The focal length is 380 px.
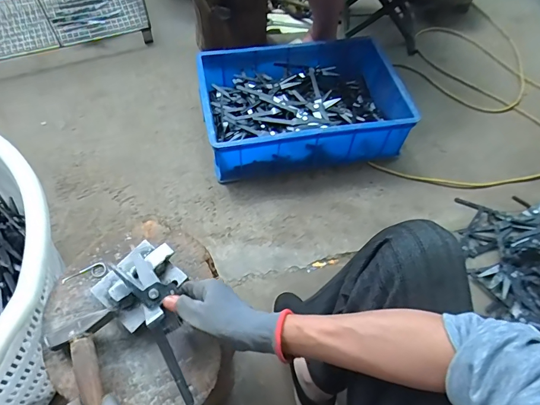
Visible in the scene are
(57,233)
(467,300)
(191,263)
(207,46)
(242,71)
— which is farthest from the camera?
(207,46)

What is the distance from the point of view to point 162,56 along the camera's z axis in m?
1.244

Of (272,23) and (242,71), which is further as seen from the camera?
(272,23)

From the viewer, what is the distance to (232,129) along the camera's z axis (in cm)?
98.2

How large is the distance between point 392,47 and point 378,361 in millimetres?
1245

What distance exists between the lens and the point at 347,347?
1.177ft

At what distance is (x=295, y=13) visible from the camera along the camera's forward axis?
136.5 centimetres

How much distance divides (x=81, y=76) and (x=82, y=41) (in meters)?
0.145

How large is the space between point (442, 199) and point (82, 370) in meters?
0.850

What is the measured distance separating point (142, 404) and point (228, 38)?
1.020 m

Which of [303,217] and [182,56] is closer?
[303,217]

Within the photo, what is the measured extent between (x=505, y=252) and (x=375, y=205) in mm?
307

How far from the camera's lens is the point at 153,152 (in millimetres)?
1024

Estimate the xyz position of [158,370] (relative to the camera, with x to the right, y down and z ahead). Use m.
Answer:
(-0.137, 0.207, 0.463)

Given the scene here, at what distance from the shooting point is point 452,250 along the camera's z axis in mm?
384

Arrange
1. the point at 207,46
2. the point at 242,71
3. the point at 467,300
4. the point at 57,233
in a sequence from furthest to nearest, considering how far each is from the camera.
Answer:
the point at 207,46
the point at 242,71
the point at 57,233
the point at 467,300

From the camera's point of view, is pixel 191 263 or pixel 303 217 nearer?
pixel 191 263

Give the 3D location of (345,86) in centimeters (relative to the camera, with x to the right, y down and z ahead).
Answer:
(21.9, -33.8, 109.7)

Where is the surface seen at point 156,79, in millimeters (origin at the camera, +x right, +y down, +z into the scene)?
(-356, -388, 1185)

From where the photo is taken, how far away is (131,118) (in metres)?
1.088

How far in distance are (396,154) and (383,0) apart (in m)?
0.535

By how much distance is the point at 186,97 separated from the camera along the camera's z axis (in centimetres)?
112.7

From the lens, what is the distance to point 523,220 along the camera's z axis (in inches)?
35.58
